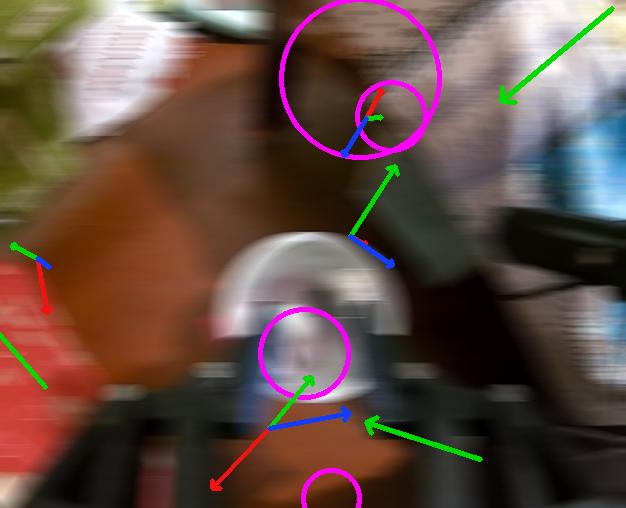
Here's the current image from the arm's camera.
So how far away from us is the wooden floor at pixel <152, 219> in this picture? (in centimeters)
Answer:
50.6 cm.
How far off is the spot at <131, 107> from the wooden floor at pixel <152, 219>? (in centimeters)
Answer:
26.2 cm.
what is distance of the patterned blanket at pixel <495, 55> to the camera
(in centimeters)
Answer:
15.2 cm.
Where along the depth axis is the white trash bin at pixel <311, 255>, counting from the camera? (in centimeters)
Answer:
38.6 cm.
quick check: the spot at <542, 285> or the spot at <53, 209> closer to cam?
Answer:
The spot at <542, 285>.
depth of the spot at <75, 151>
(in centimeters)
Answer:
50.3 cm.
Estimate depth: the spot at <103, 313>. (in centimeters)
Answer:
44.7 cm.
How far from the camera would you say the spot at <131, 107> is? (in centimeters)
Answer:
52.6 cm.
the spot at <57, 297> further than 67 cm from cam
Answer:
No.
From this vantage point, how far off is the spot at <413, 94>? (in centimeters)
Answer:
19.9 cm.
